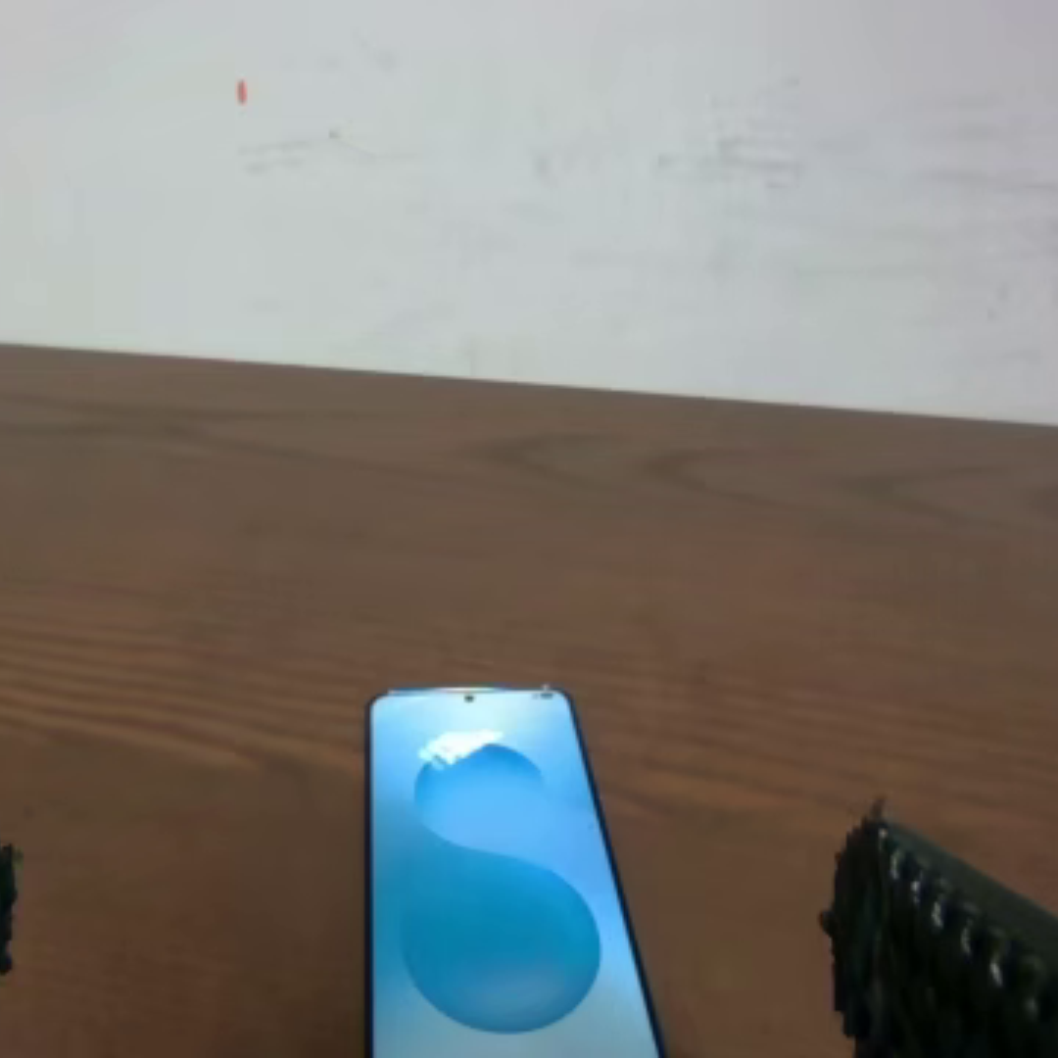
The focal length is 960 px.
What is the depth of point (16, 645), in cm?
37.8
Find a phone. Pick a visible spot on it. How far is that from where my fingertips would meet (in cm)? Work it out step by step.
Where the fingertips would meet: at (421, 868), depth ≈ 9.5 cm
Phone: at (504, 971), depth ≈ 25.6 cm
Ahead = object depth − fingertip depth = 25.6 − 9.5 = 16.1 cm
Right of the fingertips ≈ 2.1 cm
Down from the fingertips ≈ 8.5 cm
Straight-line distance = √(ahead² + right² + down²) = √(16.1² + 2.1² + 8.5²) = 18.3 cm
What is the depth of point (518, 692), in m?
0.347
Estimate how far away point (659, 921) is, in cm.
27.8
